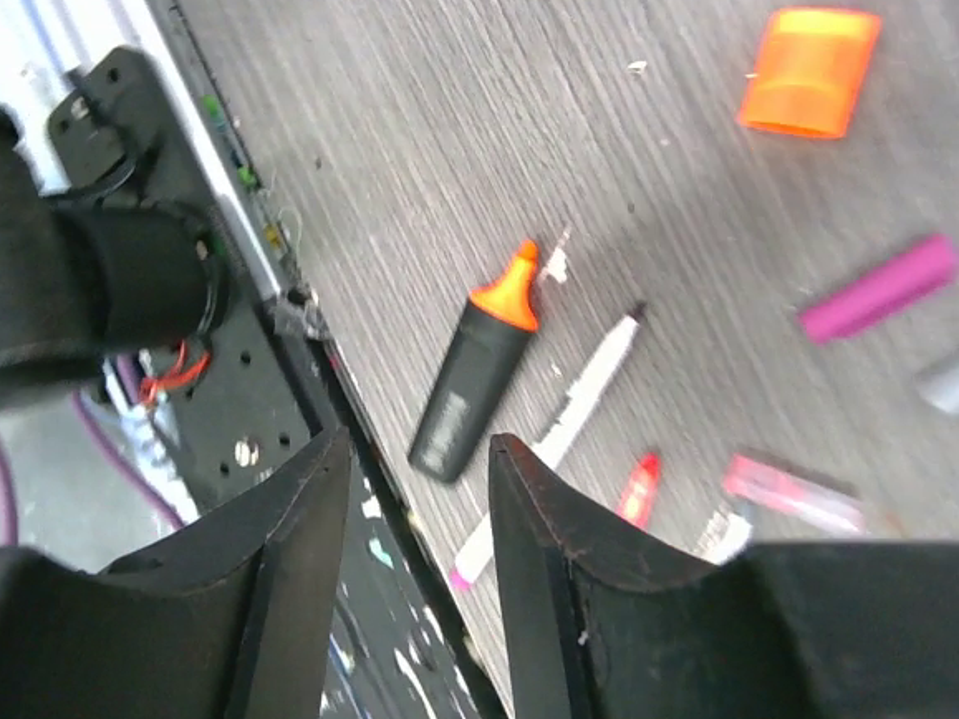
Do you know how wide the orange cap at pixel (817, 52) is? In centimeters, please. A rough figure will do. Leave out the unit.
3
